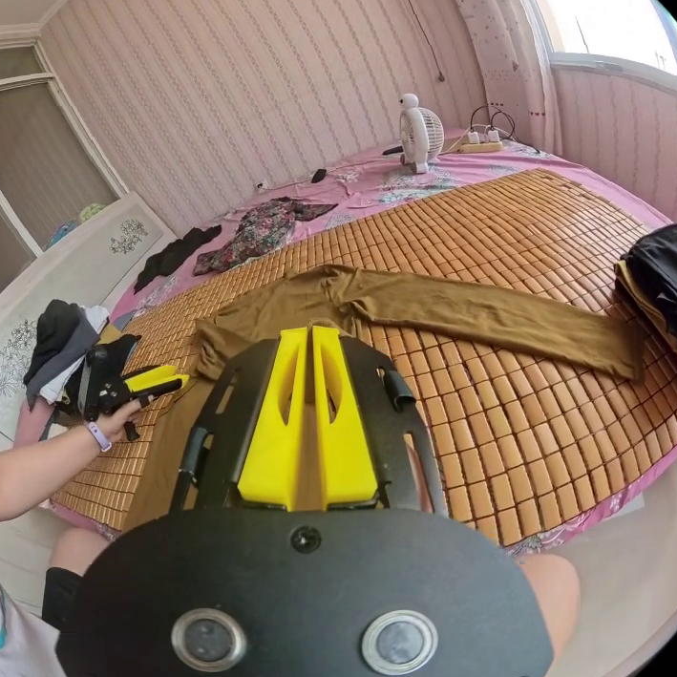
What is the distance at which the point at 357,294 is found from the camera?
53.9 centimetres

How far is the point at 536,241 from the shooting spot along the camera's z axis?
1.543ft

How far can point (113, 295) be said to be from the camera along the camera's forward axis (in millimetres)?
1164

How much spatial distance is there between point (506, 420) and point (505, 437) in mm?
23

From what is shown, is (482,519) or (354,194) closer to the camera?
(482,519)

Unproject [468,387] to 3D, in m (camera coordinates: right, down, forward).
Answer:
(0.176, 0.066, 0.339)

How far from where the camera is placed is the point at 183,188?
152.1cm

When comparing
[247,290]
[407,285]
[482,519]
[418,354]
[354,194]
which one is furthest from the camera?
[354,194]

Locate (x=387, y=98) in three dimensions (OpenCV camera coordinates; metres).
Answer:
(0.371, -1.552, 1.321)

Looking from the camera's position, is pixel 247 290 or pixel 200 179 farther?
pixel 200 179

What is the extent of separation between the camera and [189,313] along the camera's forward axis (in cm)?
78.3

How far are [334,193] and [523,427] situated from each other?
3.695 feet

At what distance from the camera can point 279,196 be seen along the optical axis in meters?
1.396

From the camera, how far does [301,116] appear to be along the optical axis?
4.431 ft

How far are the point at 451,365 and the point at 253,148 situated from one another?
1.824 metres

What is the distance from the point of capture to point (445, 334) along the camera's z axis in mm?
406

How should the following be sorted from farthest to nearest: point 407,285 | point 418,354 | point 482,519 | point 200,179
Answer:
point 200,179, point 407,285, point 418,354, point 482,519

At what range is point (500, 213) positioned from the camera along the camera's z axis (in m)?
0.573

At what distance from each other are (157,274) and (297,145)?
4.019ft

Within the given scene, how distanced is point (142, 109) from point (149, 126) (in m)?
0.147

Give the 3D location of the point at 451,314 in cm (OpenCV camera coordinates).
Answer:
(18.6, -3.8, 42.1)

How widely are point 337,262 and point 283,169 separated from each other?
1.364 m

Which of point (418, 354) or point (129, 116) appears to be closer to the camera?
point (418, 354)
